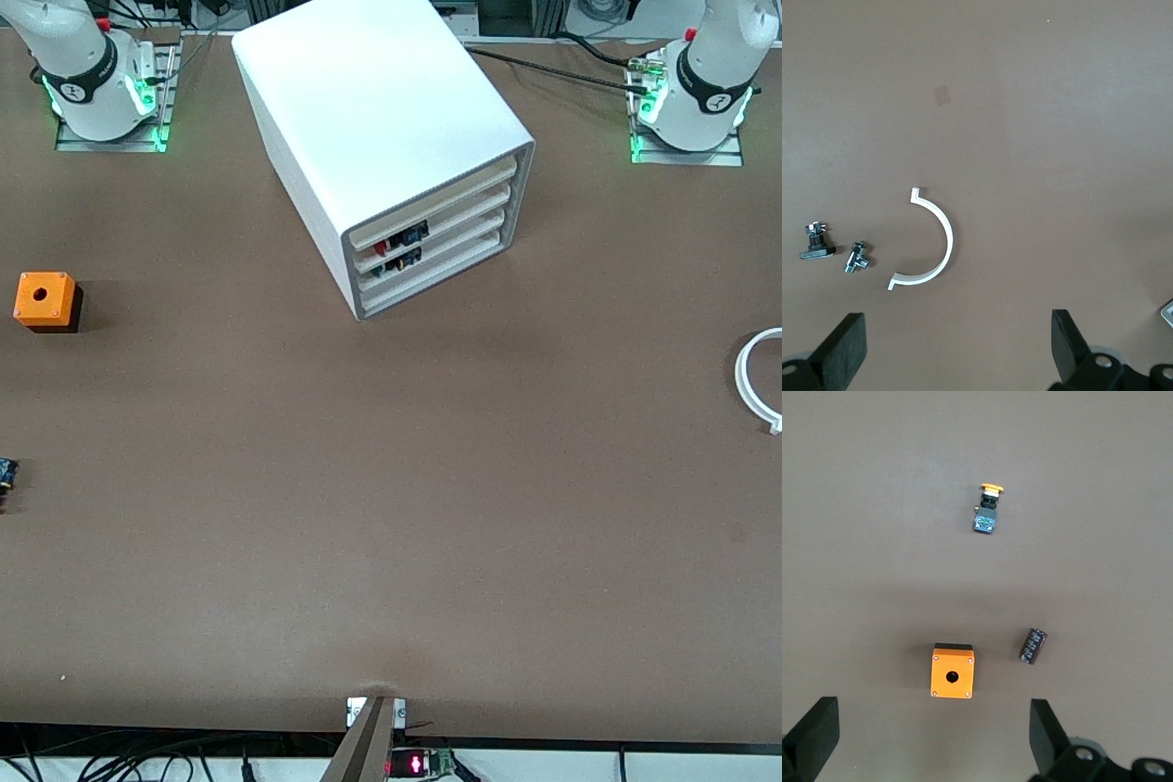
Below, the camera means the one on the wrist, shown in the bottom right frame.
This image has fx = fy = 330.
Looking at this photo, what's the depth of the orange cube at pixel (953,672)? Roughly 570 millimetres.
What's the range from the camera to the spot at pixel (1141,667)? About 651 millimetres.
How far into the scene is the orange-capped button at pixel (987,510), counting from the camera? Close to 554 millimetres.
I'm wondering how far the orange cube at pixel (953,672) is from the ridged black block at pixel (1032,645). Around 152 millimetres, point to point.
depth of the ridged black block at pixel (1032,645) The depth is 602 millimetres.
